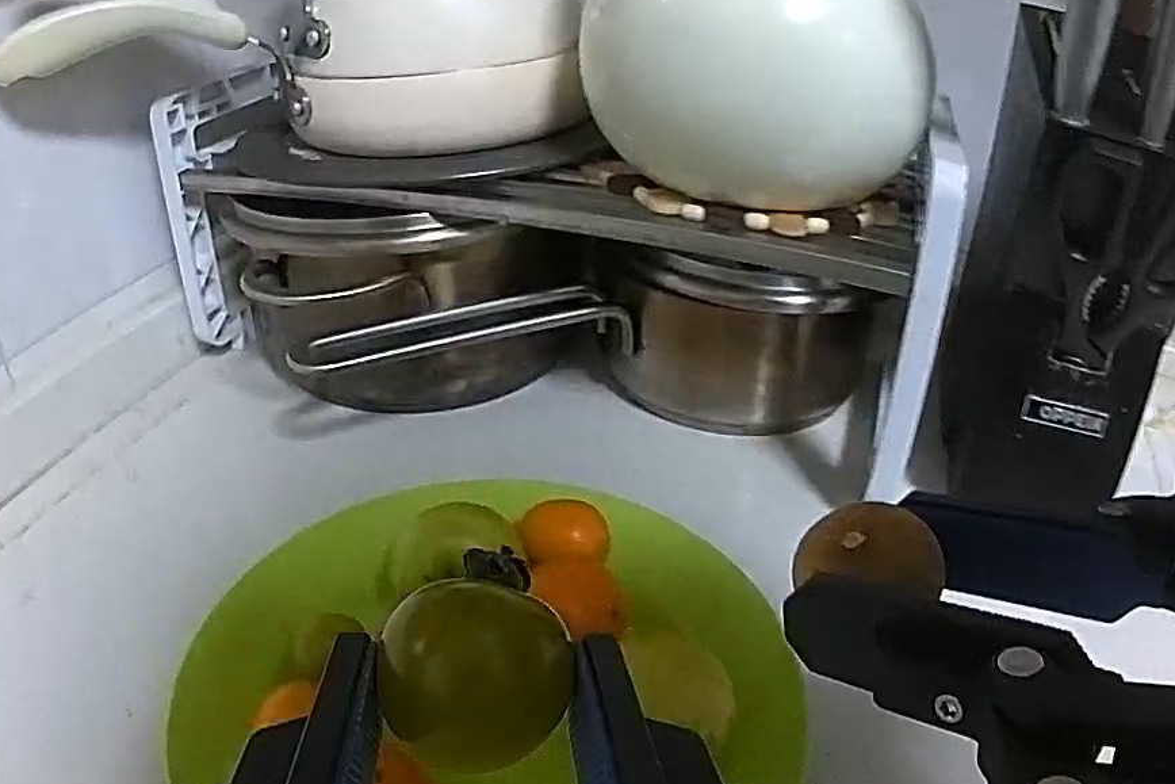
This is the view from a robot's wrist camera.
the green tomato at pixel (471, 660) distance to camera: 10.7 cm
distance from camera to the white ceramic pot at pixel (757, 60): 26.3 cm
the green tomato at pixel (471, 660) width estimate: 2.7 cm
